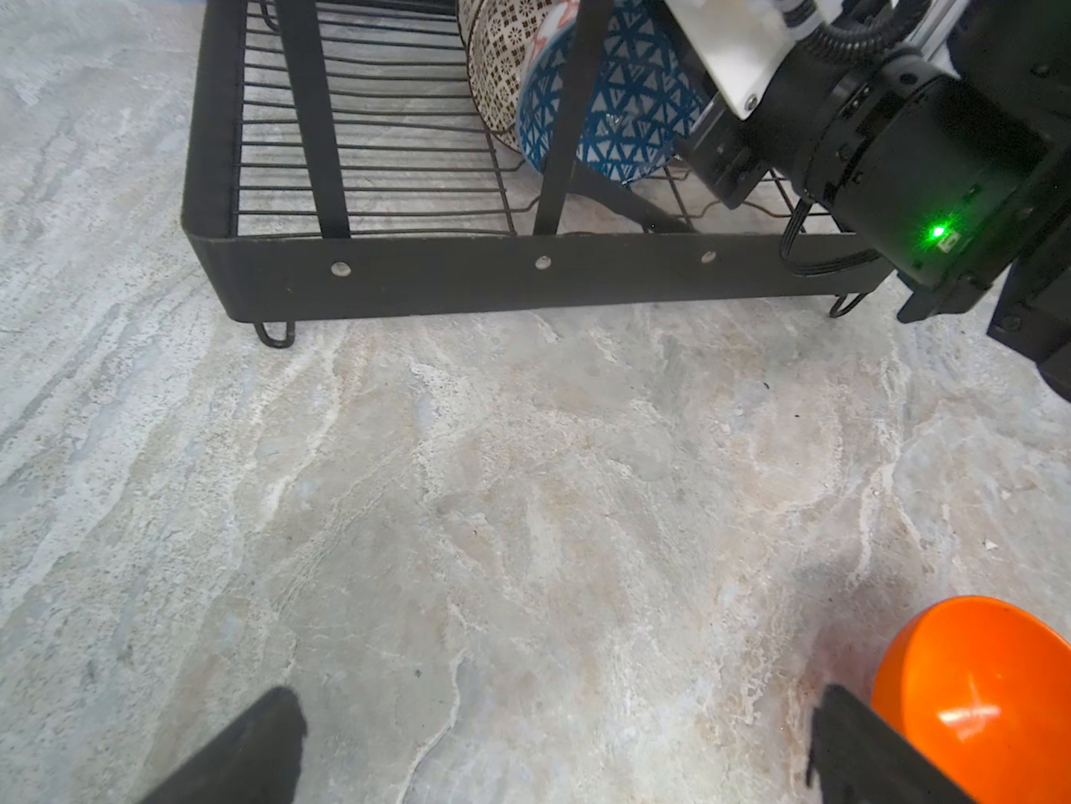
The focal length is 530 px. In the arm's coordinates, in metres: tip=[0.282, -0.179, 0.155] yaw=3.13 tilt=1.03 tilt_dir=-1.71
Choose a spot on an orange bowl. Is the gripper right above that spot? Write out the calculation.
Orange bowl: pixel (1022, 734)
Going straight down, the gripper lands at: (483, 741)
Error right in the image ≈ 0.241 m
Error up in the image ≈ 0.000 m
Image right, in the arm's axes = (cos(yaw), sin(yaw)) = (cos(3.13), sin(3.13)) = (-1.000, 0.012)
Image up, in the arm's axes = (-sin(yaw), cos(yaw)) = (-0.012, -1.000)
Move = error right · image right + error up · image up = 0.241 · (-1.000, 0.012) + 0.000 · (-0.012, -1.000) = (-0.241, 0.003) m
Goal = tip + move = (0.282, -0.179) + (-0.241, 0.003) = (0.041, -0.176) m
Length of the move = √((-0.241)² + 0.003²) = 0.241 m
Lined up (within 0.02 m)? 0.241 ≥ 0.02, so no
